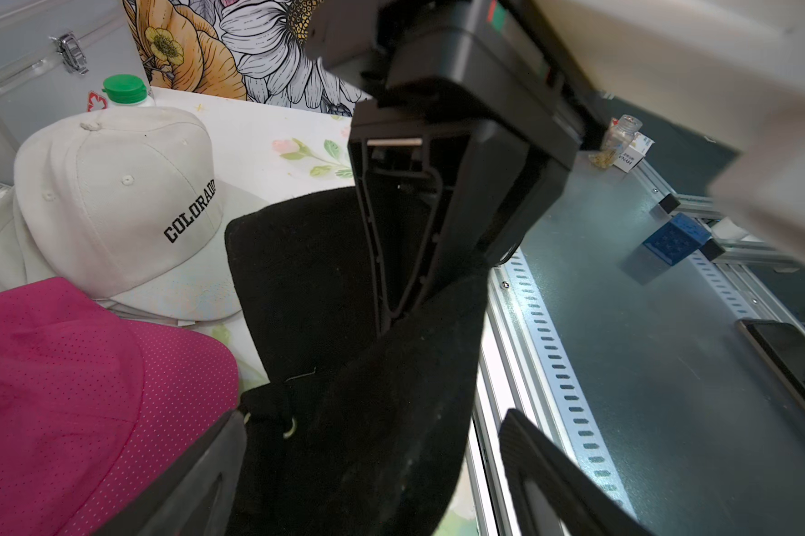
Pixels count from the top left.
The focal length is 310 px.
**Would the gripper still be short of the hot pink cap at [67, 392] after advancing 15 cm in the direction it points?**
No

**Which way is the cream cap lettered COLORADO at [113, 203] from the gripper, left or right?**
left

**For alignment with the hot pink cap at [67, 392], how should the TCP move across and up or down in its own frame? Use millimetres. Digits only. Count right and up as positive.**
(-202, -78)

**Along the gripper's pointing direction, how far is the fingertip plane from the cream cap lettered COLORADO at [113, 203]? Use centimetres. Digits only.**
18.2

